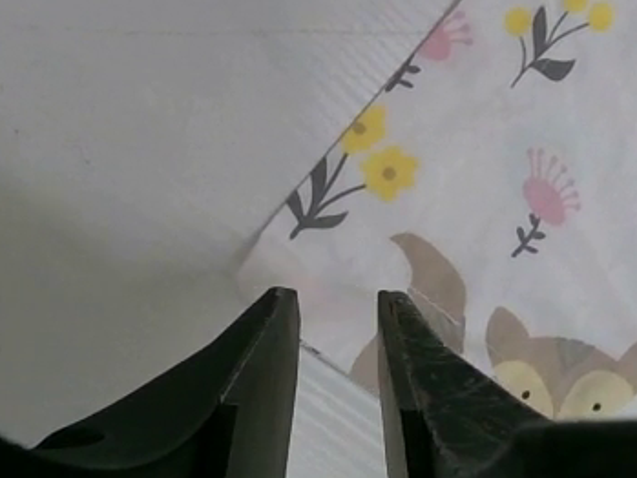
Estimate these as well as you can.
Of pixel <179, 371> and pixel <278, 79>, the shallower in depth is pixel <179, 371>.
Of pixel <2, 117> and pixel <634, 143>, the shallower in depth is pixel <2, 117>.
In camera coordinates, pixel <480, 10> has a depth of 18.4 centimetres.
Along the camera's viewing axis, pixel <121, 312> is 17.8 centimetres out.
